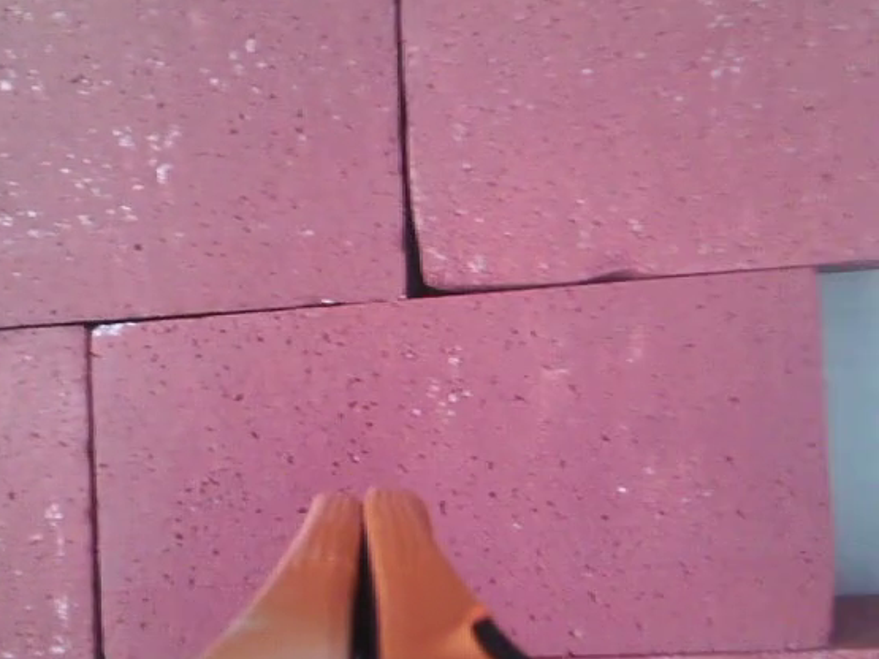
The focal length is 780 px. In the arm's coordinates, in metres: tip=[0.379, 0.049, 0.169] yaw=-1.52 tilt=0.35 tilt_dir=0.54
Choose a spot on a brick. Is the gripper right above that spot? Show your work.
Brick: pixel (468, 469)
Spot straight below the gripper: (429, 417)
Gap right in the image ≈ 0.013 m
Gap up in the image ≈ -0.017 m
Image right, in the arm's axes = (cos(yaw), sin(yaw)) = (cos(-1.52), sin(-1.52)) = (0.051, -0.999)
Image up, in the arm's axes = (-sin(yaw), cos(yaw)) = (0.999, 0.051)
Move = gap right × image right + gap up × image up = 0.013 × (0.051, -0.999) + (-0.017) × (0.999, 0.051) = (-0.016, -0.014) m
Target = tip + move = (0.379, 0.049) + (-0.016, -0.014) = (0.363, 0.035) m
Length of the move = √((-0.016)² + (-0.014)²) = 0.021 m
Lined up (within 0.02 m)? 0.021 ≥ 0.02, so no
